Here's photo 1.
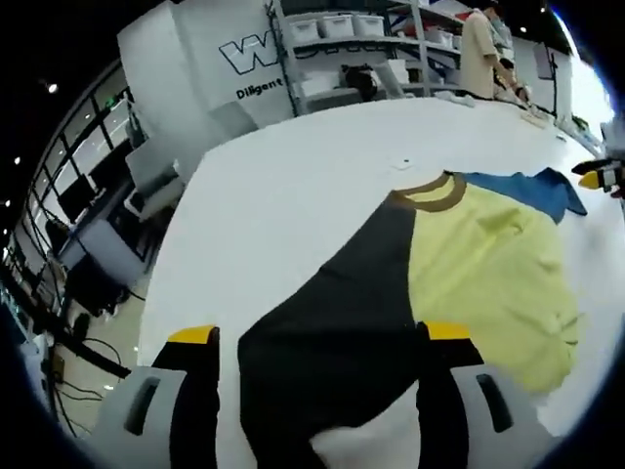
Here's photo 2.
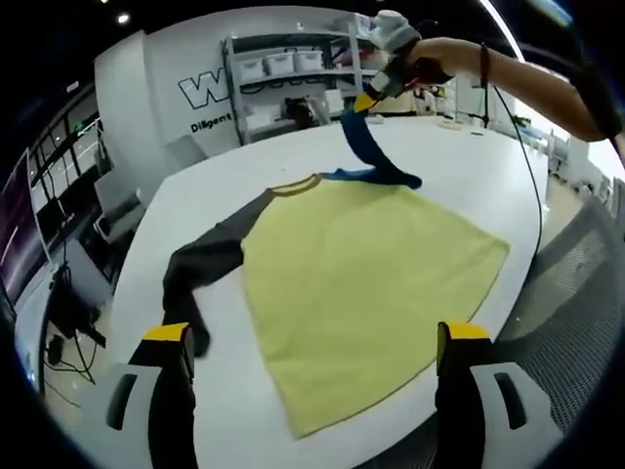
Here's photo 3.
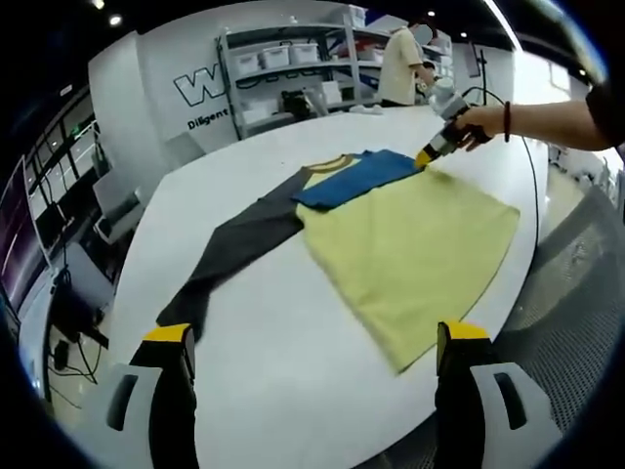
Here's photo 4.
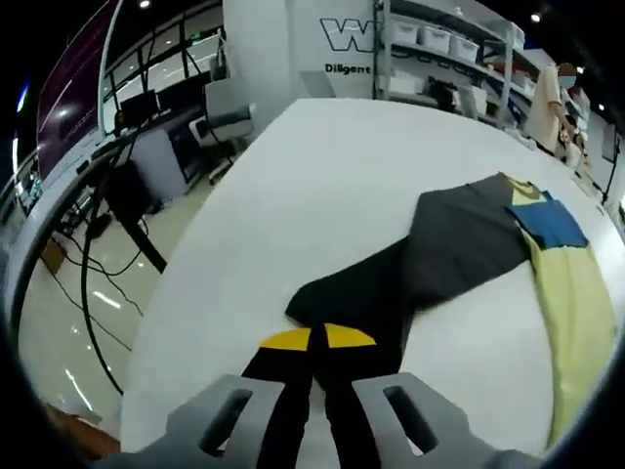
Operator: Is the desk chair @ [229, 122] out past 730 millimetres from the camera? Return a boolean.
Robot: True
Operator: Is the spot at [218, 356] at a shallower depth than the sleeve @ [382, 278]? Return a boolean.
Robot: True
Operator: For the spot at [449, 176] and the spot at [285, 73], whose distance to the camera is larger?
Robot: The spot at [285, 73].
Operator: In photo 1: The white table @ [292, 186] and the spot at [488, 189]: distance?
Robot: 332 millimetres.
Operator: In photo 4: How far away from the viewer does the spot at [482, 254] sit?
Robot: 155 millimetres.
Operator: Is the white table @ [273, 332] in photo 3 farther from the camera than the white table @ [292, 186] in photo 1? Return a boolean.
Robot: False
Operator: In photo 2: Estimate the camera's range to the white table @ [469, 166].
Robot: 492 millimetres.
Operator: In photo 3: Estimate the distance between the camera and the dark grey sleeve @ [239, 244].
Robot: 303 millimetres.
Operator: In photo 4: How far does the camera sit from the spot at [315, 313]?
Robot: 125 millimetres.
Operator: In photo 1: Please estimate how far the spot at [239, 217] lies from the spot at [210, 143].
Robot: 1999 millimetres.
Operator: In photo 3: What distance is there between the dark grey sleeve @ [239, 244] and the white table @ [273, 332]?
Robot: 157 millimetres.
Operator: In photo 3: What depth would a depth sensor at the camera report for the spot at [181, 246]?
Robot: 333 millimetres.
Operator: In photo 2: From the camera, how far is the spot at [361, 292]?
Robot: 224 millimetres.
